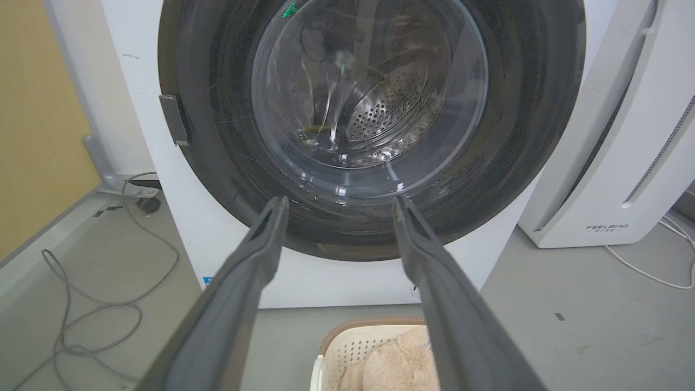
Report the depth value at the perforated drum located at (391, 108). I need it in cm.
41.3

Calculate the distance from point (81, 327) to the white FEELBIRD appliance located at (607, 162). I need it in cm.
128.3

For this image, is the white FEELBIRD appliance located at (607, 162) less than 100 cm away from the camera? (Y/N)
Y.

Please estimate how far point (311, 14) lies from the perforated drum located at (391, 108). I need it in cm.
17.2

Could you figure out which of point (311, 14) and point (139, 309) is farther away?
point (139, 309)

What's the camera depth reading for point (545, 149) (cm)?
33.5

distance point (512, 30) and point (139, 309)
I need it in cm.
87.3

